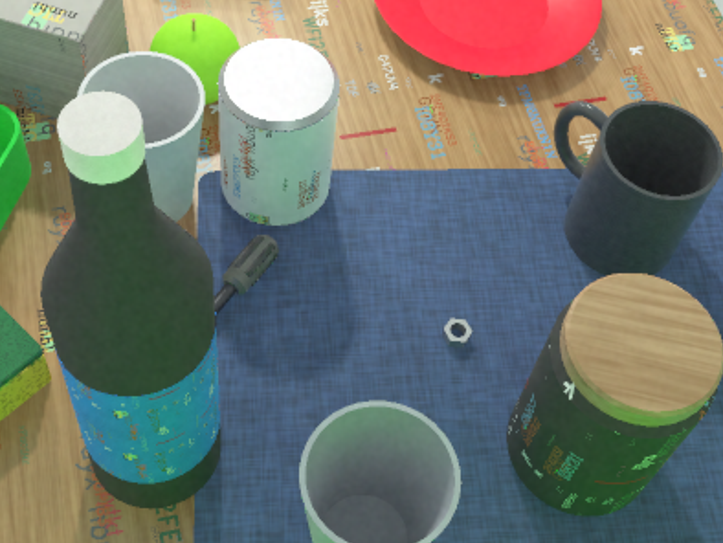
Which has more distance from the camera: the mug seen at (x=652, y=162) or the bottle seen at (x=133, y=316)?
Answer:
mug
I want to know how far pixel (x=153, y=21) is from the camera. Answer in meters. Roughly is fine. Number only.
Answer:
0.83
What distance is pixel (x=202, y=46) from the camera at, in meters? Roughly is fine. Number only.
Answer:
0.74
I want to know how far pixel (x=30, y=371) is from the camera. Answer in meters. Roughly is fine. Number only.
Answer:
0.64
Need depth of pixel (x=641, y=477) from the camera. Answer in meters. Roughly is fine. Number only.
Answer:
0.60
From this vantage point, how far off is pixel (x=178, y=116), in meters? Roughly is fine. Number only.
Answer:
0.71
